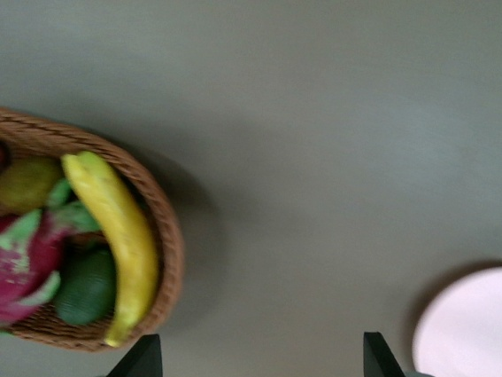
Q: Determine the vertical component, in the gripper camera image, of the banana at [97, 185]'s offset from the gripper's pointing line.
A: 6.8cm up
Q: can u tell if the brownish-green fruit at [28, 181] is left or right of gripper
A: left
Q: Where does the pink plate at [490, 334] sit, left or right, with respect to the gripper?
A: right
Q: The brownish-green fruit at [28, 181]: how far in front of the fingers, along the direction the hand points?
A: 19.3cm
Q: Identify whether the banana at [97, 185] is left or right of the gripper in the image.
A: left
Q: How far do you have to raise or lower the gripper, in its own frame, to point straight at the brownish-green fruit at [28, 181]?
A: 7.2cm up
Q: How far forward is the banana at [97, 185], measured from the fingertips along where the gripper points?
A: 16.8cm
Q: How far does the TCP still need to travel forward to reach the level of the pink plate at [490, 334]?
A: 22.6cm
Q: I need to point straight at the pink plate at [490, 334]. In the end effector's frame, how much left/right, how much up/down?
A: 25.7cm right, 11.0cm down
